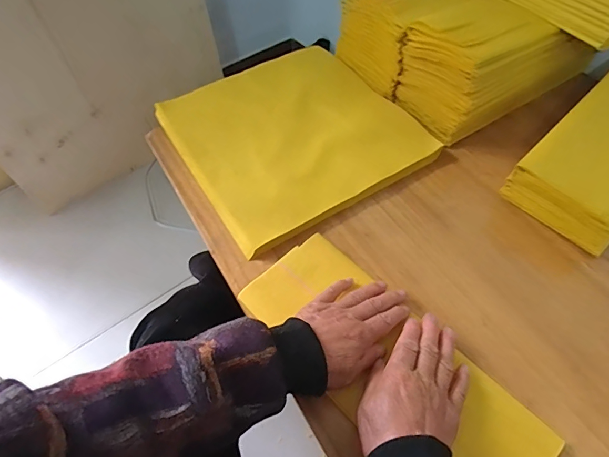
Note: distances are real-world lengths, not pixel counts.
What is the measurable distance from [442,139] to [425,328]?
0.293 m

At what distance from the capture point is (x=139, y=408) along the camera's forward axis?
0.279m

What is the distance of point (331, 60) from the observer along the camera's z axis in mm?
672

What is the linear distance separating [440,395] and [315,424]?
0.393 ft

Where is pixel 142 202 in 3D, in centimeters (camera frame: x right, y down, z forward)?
(-43.0, -6.9, 108.0)

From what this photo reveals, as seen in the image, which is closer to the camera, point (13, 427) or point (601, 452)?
point (13, 427)

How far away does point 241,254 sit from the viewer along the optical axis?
0.485 meters

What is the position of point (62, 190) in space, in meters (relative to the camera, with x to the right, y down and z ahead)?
(-0.634, -0.101, 1.067)

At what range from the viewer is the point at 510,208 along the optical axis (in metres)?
0.513

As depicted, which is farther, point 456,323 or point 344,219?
point 344,219

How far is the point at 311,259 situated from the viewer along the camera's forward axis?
474 mm

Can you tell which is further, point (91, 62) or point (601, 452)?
point (91, 62)

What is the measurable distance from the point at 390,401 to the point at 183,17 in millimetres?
1017

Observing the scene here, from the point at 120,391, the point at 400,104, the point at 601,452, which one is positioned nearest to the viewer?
the point at 120,391

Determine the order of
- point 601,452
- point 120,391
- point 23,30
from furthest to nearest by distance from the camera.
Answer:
point 23,30 → point 601,452 → point 120,391

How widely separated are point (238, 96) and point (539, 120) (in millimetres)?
454

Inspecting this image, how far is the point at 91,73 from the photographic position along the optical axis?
0.960 m

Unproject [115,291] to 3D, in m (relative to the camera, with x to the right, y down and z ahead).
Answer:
(-0.497, 0.165, 1.072)

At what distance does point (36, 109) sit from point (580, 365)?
109.0 cm

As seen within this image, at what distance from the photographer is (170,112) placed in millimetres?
615

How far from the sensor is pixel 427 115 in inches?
22.63

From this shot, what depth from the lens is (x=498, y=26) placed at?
50.3 cm

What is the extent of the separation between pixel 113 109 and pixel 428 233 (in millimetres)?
893
